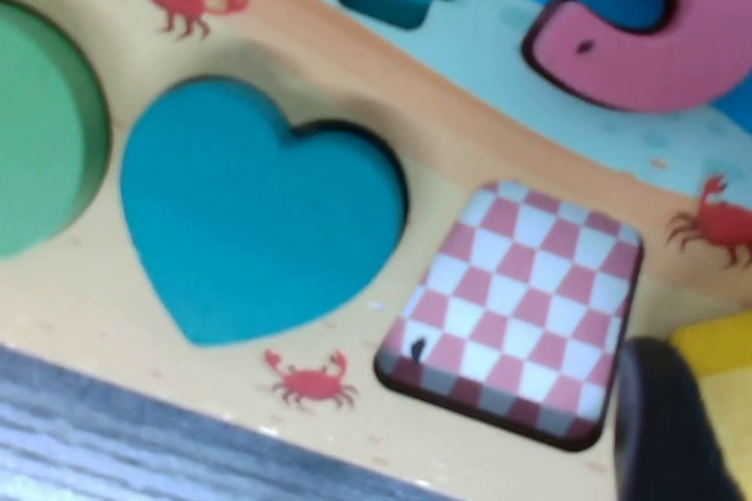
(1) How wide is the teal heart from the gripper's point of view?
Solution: 1.3 inches
